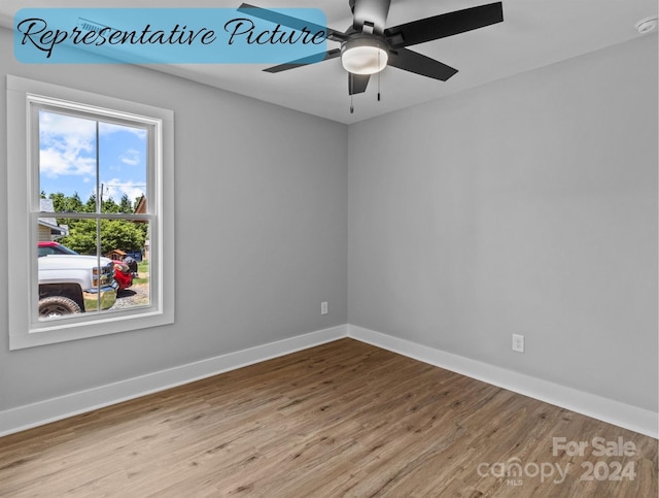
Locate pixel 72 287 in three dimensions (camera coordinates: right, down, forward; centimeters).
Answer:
(-182, 27, 262)

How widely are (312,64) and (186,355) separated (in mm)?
2525

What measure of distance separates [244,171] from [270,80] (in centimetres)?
82

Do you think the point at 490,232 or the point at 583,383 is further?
the point at 490,232

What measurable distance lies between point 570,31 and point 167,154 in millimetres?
2920

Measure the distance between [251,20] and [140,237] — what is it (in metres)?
1.80

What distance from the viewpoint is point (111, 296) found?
2814 millimetres

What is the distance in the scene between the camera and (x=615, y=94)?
8.05ft

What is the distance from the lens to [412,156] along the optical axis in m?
3.68

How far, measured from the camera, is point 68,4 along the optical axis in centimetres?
206

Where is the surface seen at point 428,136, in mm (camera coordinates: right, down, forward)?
(947, -1070, 3525)

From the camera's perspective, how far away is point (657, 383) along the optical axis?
232cm

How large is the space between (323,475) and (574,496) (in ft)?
4.09

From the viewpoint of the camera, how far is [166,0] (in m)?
2.01

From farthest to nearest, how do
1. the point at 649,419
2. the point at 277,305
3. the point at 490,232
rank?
the point at 277,305 > the point at 490,232 > the point at 649,419

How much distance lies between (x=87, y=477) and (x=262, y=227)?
7.37ft

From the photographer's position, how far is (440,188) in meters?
3.46

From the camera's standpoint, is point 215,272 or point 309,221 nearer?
point 215,272

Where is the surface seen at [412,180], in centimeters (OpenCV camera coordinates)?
(83, -68, 369)

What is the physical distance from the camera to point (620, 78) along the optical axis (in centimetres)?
243

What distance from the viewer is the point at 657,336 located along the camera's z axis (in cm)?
232

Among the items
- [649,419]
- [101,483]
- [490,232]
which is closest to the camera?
[101,483]
